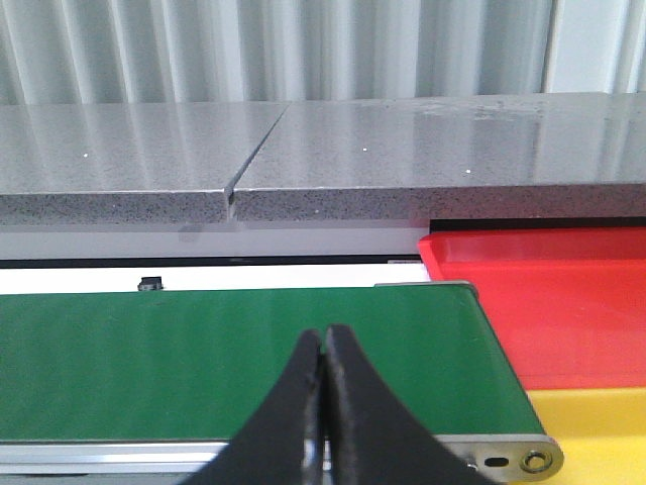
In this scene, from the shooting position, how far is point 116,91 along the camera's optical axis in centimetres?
103.1

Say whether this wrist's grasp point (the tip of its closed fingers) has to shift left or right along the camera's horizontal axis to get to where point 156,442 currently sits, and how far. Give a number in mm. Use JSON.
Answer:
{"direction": "left", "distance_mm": 85}

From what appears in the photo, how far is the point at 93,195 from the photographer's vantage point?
529 millimetres

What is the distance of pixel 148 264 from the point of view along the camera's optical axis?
22.37 inches

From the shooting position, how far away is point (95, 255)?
57.4 cm

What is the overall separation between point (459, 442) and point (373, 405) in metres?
0.184

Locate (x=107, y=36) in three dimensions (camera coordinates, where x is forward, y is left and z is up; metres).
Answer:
(0.987, 0.433, 0.385)

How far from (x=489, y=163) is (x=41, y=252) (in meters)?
0.526

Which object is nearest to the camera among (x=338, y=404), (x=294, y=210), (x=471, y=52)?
(x=338, y=404)

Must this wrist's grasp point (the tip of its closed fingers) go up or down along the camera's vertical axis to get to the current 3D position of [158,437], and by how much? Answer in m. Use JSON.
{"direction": "down", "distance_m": 0.071}

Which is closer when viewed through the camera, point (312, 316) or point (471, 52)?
point (312, 316)

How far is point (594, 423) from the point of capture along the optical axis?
12.43 inches

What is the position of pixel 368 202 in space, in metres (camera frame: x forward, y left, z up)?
(0.517, -0.045, 0.031)

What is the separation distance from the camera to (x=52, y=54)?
1.009 meters

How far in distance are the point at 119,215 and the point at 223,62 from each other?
549 mm

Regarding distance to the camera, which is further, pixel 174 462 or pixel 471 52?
pixel 471 52

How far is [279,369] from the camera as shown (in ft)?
0.963

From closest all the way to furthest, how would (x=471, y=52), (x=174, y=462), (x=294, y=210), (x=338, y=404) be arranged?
(x=338, y=404)
(x=174, y=462)
(x=294, y=210)
(x=471, y=52)

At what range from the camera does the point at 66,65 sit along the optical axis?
3.338 feet

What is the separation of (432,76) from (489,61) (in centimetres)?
11.1

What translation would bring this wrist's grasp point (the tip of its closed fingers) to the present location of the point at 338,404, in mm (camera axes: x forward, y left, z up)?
(-34, -1, 3)

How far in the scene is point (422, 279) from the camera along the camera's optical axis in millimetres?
515

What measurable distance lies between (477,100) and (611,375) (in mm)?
689

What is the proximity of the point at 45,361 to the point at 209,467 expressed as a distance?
0.293 m

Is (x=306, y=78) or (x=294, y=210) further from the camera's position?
(x=306, y=78)

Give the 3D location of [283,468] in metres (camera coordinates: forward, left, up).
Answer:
(0.064, 0.006, -0.030)

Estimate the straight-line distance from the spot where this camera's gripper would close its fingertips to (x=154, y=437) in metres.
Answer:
0.174
